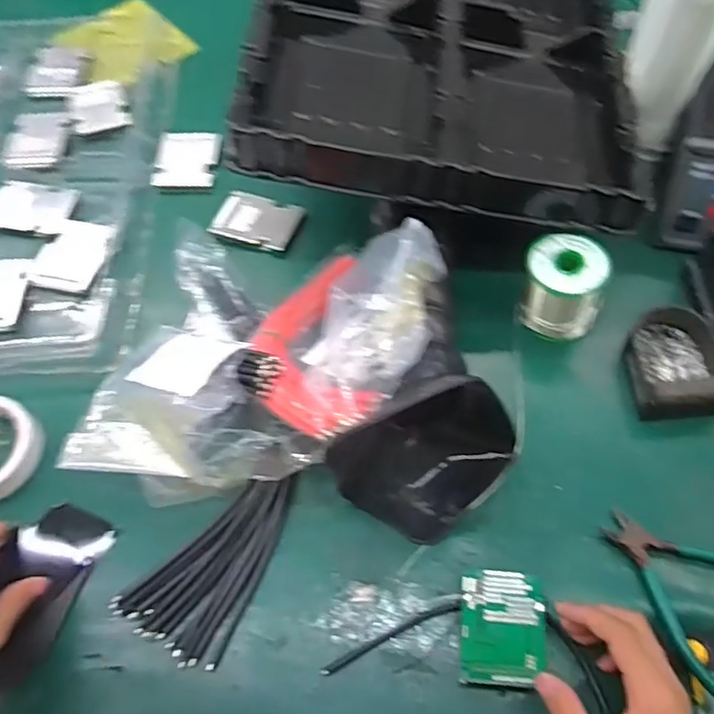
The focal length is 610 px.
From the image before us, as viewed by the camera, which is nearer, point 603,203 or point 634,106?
point 603,203

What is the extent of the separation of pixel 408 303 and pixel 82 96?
1.787 ft

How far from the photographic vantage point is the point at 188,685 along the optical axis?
1.409ft

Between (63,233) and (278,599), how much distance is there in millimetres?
439

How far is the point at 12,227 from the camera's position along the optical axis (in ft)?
2.248

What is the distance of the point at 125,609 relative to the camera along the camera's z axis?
462mm

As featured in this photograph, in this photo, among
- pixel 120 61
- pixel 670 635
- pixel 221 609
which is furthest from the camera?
pixel 120 61

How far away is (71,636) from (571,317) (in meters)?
0.480

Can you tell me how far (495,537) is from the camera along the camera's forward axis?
1.533 ft

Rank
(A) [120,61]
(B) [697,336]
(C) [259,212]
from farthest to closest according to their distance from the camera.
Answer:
(A) [120,61]
(C) [259,212]
(B) [697,336]

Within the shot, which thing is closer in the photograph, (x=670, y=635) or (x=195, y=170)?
(x=670, y=635)

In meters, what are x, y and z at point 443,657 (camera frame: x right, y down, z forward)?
(0.063, 0.219, 0.421)

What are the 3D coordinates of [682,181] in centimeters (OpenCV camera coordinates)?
(30.1, -16.0, 55.2)

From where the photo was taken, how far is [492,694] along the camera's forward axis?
405mm

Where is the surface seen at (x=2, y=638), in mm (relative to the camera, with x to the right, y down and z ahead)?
(-235, 190, 421)

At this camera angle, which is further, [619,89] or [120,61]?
[120,61]

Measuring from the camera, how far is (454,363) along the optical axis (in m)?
0.482

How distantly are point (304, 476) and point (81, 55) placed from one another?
61.4 cm

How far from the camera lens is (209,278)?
57.9 cm

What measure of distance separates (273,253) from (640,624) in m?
0.474

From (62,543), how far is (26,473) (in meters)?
0.078

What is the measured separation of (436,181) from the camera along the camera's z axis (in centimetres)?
50.4

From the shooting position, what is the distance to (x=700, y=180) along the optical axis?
1.781ft
